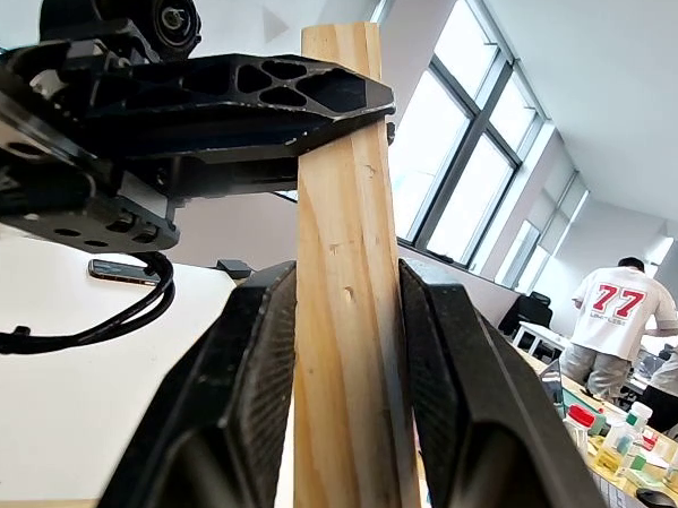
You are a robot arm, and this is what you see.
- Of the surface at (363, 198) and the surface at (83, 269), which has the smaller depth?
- The surface at (363, 198)
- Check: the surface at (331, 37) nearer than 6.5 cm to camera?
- No
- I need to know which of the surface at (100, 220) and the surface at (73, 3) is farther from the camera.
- The surface at (73, 3)
